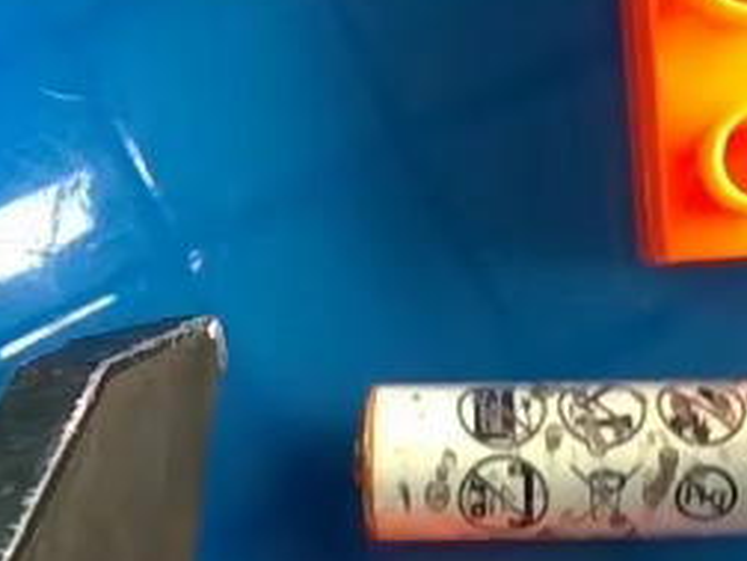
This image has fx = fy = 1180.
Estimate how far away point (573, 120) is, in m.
0.11
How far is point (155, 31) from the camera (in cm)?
11.2
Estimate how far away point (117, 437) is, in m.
0.08
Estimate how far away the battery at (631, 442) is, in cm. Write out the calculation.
Real size ≈ 1.3 cm
Endpoints: (630, 382), (633, 539)
Apparent size = sqrt((633 - 630)^2 + (539 - 382)^2) = 157 px
Distance from the camera = focal length * real size / apparent size = 1180 * 1.3 / 157 = 9.8 cm
